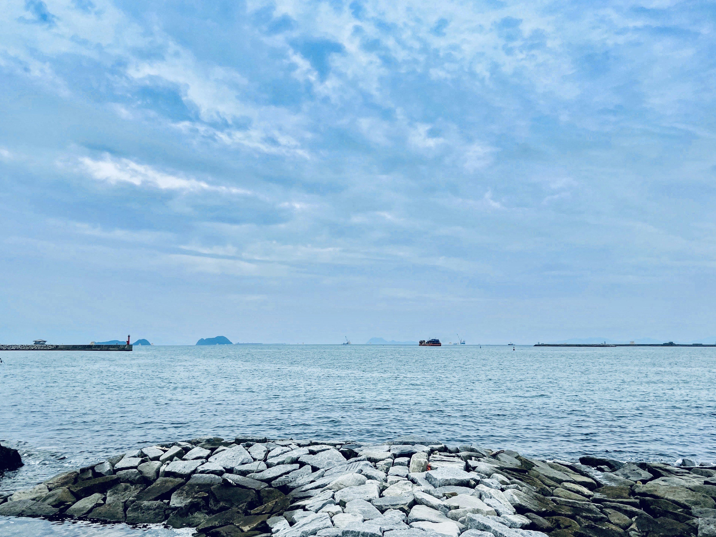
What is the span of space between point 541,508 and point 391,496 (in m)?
3.18

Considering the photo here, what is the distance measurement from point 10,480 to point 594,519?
16.6 m

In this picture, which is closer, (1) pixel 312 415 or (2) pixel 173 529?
(2) pixel 173 529

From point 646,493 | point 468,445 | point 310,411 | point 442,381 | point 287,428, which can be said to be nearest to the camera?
point 646,493

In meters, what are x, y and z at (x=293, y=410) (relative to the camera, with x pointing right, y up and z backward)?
(-3.92, -8.71, -27.43)

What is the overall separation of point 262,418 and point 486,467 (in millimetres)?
15668

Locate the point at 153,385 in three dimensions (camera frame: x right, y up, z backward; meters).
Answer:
(-20.40, -11.73, -44.84)

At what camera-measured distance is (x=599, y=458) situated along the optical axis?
15.6 m

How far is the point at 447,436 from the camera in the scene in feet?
66.1

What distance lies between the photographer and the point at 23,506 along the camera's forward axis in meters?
11.5

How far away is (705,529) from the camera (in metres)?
9.24

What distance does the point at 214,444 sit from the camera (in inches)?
629

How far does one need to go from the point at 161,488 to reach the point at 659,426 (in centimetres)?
2379

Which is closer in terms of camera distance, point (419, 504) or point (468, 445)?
point (419, 504)

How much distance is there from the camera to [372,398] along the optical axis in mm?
33419

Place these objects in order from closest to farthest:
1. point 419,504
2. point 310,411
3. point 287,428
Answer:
point 419,504
point 287,428
point 310,411

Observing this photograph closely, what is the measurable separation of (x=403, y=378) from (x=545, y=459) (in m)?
35.8

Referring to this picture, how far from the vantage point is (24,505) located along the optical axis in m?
11.5

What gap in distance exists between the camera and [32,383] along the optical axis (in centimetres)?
4509

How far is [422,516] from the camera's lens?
26.8 feet

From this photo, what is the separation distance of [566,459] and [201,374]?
51190mm

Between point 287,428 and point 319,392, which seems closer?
point 287,428

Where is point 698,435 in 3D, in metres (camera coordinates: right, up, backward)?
(16.01, -7.90, -21.32)
